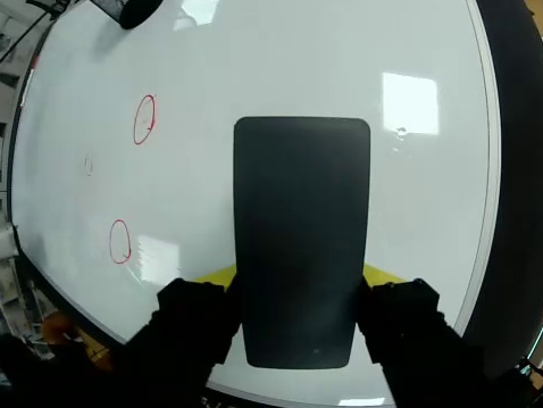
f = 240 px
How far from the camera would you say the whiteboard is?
18.9 cm
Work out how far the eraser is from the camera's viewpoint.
8.3 cm
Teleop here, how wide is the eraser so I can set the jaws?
4.8 cm
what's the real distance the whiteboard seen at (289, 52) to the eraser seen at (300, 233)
16.6 cm
